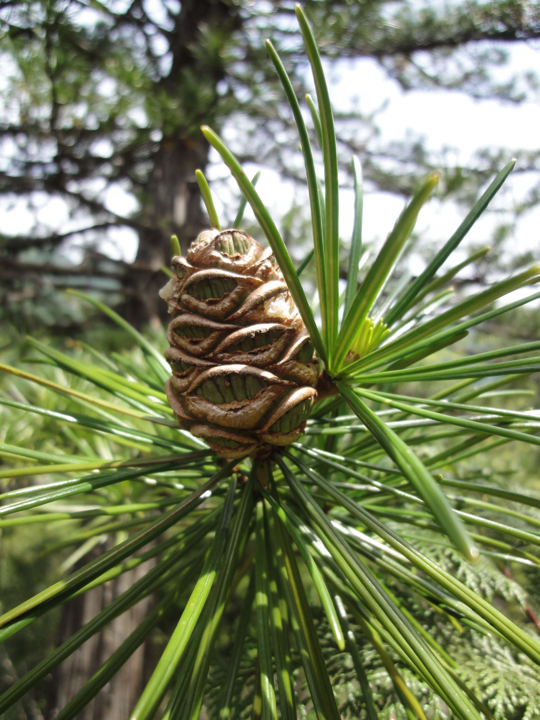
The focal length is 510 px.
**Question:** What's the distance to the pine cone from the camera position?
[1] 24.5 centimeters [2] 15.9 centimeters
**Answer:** 2

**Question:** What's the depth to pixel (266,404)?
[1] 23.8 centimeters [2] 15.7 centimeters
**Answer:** 2

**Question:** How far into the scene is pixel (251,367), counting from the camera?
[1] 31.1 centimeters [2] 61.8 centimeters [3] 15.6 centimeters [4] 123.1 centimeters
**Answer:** 3

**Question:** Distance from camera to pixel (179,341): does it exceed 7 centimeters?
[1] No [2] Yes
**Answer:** 2

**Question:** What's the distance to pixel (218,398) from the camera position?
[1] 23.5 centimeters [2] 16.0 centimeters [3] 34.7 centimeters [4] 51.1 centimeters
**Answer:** 2

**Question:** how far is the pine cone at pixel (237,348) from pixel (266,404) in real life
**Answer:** 1.9 centimeters

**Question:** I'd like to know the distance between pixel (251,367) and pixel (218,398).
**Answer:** 1.5 centimeters

